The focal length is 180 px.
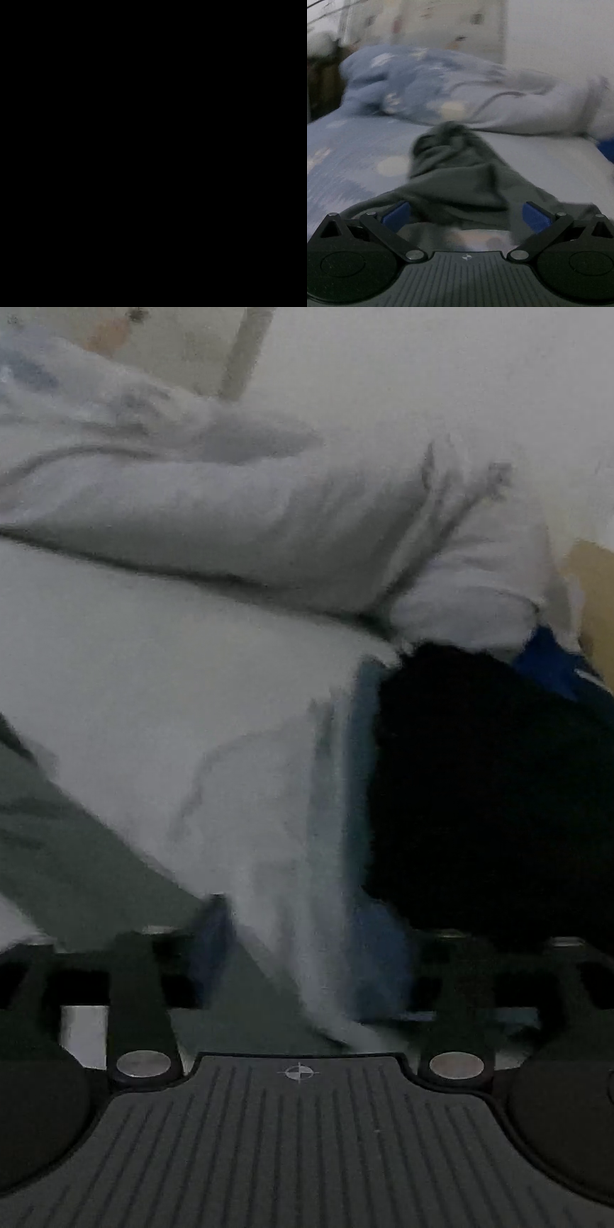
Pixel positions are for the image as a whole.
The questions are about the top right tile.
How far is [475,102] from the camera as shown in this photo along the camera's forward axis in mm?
580

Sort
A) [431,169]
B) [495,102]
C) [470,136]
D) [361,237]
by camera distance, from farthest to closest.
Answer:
1. [495,102]
2. [470,136]
3. [431,169]
4. [361,237]

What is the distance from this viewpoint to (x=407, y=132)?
1.761 feet

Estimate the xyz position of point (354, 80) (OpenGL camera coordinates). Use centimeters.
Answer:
(-47.4, 32.9, -63.7)

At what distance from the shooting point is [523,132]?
2.001 ft

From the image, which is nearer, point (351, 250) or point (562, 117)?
point (351, 250)

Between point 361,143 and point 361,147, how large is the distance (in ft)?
0.097

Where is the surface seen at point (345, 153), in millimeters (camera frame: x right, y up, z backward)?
(-302, 4, -391)

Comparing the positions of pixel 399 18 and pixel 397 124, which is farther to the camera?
pixel 399 18

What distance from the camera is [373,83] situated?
60.4 cm

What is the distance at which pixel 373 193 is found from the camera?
285 mm

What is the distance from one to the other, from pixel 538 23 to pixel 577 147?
91.4 centimetres

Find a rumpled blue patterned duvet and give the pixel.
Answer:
(424,80)

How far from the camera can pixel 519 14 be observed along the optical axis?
86.3 cm

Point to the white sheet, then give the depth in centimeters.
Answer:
(544, 155), 49.7 centimeters

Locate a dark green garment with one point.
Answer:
(459,179)

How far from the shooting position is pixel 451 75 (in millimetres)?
664

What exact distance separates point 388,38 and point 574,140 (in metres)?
1.279

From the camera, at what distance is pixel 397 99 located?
58.6 centimetres

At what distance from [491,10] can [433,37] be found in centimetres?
43.4
